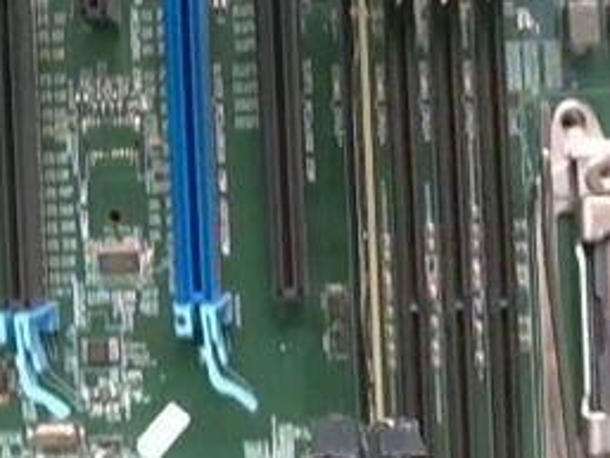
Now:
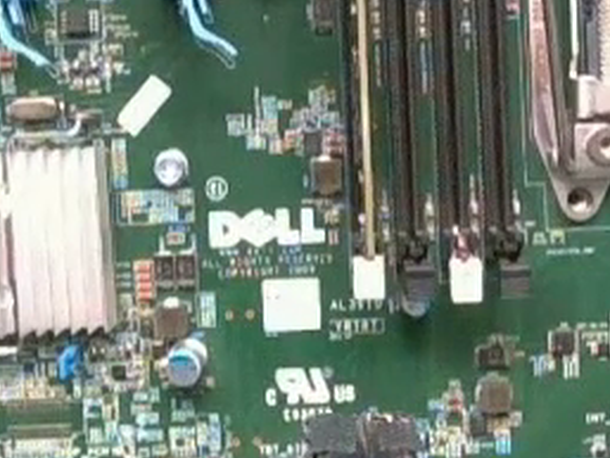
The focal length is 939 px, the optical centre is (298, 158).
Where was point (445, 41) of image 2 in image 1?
[459, 376]
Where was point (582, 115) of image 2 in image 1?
[594, 451]
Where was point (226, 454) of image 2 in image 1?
out of view
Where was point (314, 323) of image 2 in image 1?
out of view
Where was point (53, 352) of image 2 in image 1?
out of view
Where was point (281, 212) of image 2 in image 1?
out of view
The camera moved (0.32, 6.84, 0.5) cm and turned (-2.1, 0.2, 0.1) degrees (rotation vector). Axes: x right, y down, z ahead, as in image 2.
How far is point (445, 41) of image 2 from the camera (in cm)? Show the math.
In image 1: (459, 376)
Lens distortion: small
Without the rotation = (459, 376) rotated by (2.1, -0.2, -0.1) degrees = (455, 340)
Disparity in y = 340 - 41 = 299 px
Pixels from centre = 340 - 158 = 182 px
Depth = (focal length * move down - pixels from centre * move ahead) / disparity = (939 * 6.84 - 182 * 0.5) / 299 = (6422.76 - 91) / 299 = 6331.76 / 299 = 21.2 cm
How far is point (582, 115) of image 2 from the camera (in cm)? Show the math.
In image 1: (594, 451)
Lens distortion: small
Without the rotation = (594, 451) rotated by (2.1, -0.2, -0.1) degrees = (588, 413)
Disparity in y = 413 - 115 = 298 px
Pixels from centre = 413 - 158 = 255 px
Depth = (focal length * move down - pixels from centre * move ahead) / disparity = (939 * 6.84 - 255 * 0.5) / 298 = (6422.76 - 127.5) / 298 = 6295.26 / 298 = 21.1 cm
